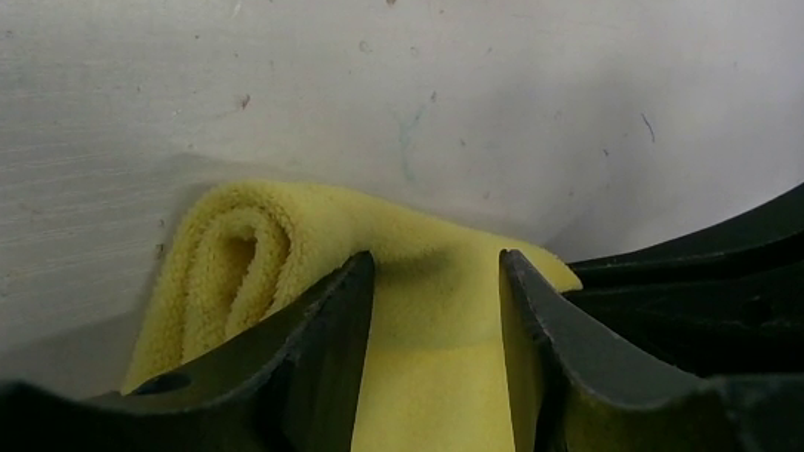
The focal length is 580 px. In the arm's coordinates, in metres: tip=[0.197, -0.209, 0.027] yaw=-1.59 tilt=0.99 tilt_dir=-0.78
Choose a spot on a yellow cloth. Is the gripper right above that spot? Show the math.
Yellow cloth: at (433, 440)
Spot straight below the gripper: (409, 249)
Error right in the picture ≈ 0.011 m
Error up in the picture ≈ -0.066 m
Picture right, in the arm's axes = (cos(yaw), sin(yaw)) = (cos(-1.59), sin(-1.59)) = (-0.019, -1.000)
Picture up, in the arm's axes = (-sin(yaw), cos(yaw)) = (1.000, -0.019)
Move = error right × picture right + error up × picture up = 0.011 × (-0.019, -1.000) + (-0.066) × (1.000, -0.019) = (-0.066, -0.010) m
New position = tip + move = (0.197, -0.209) + (-0.066, -0.010) = (0.131, -0.219) m
Distance to move = √((-0.066)² + (-0.010)²) = 0.067 m
Lined up (within 0.02 m)? 0.067 ≥ 0.02, so no
